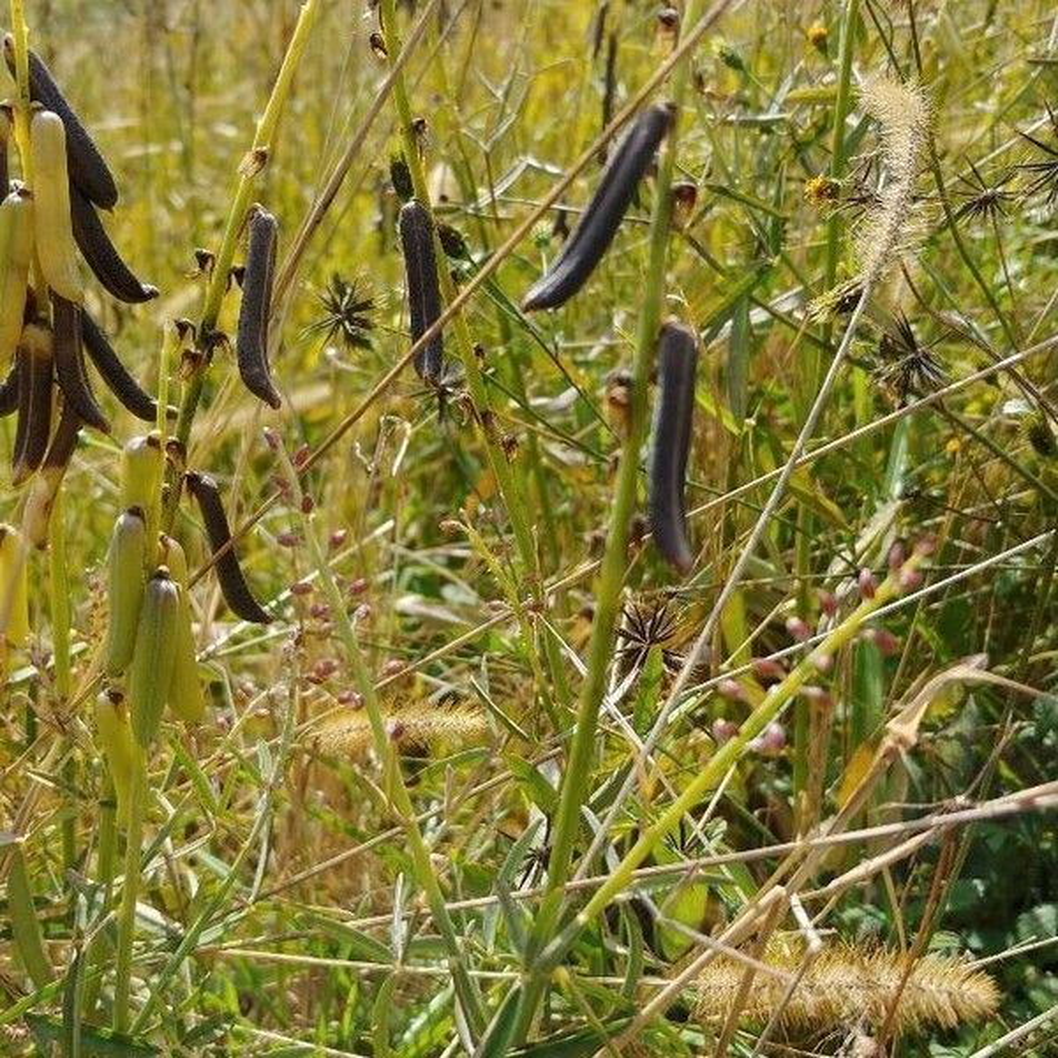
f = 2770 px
Let's figure out how wide the dark brown seed pod located at (672, 443) is.
Answer:
0.7 cm
How wide does the hand have to open to take the yellow-green seed pod located at (53, 207)?
Answer:
0.8 cm
Longest visible extent of the dark brown seed pod located at (672, 443)?
Answer:
4.6 cm
